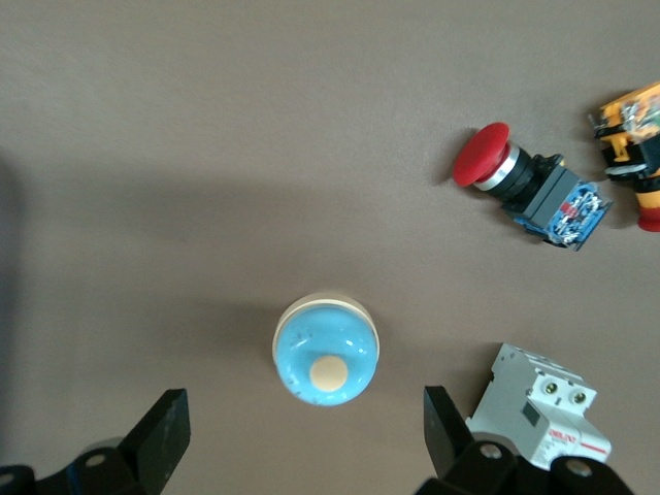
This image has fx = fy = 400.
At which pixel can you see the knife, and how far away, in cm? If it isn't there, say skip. skip
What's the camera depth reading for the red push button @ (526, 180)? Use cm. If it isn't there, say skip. Around 20.6cm.
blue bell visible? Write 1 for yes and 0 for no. 1
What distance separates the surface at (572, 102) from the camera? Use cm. Around 22.6cm.
